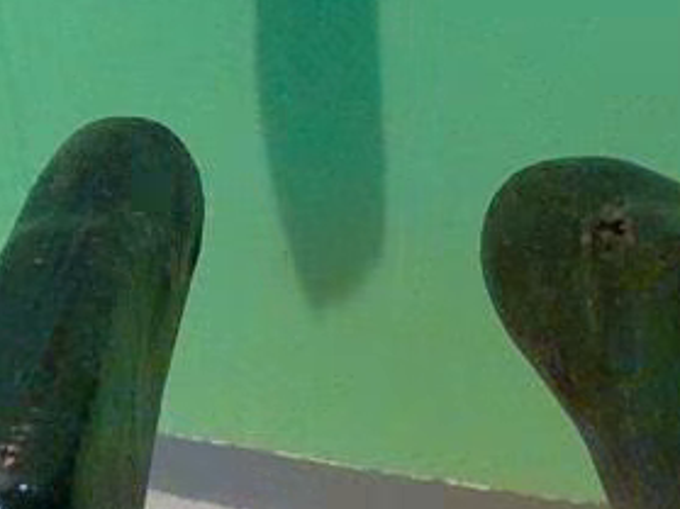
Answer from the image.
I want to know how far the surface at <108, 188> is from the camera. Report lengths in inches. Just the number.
3.2

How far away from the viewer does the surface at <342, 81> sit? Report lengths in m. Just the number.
0.148

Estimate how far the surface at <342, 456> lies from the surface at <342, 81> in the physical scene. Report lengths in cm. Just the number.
9.1

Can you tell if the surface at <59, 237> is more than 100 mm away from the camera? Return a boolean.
false

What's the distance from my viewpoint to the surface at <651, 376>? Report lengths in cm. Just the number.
7.6

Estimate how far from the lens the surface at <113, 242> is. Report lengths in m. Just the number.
0.074

